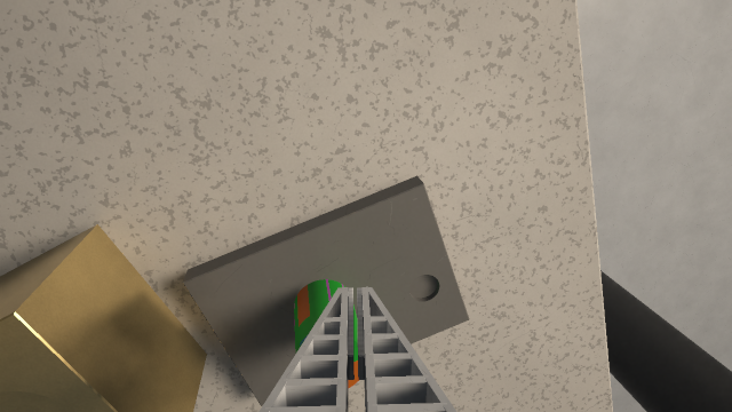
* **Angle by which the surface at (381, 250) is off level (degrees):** 0
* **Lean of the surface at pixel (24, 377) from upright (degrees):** 90
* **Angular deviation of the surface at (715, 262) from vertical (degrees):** 90
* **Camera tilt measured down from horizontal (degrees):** 67
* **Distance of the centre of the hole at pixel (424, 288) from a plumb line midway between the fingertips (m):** 0.06
